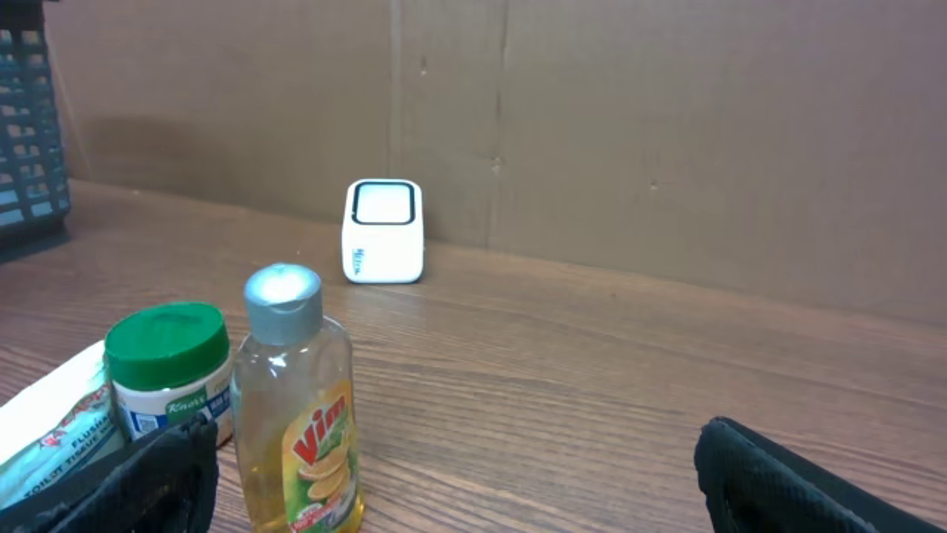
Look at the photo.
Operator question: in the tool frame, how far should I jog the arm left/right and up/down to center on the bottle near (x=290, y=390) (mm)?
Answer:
79 millimeters to the left and 67 millimeters down.
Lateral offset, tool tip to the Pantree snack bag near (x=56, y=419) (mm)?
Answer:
233 millimeters to the left.
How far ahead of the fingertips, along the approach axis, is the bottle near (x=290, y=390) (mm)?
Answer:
97 millimeters.
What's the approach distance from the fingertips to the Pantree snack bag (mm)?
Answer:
134 millimeters.
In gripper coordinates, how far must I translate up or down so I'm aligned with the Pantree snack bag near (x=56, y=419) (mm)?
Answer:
120 millimeters down.
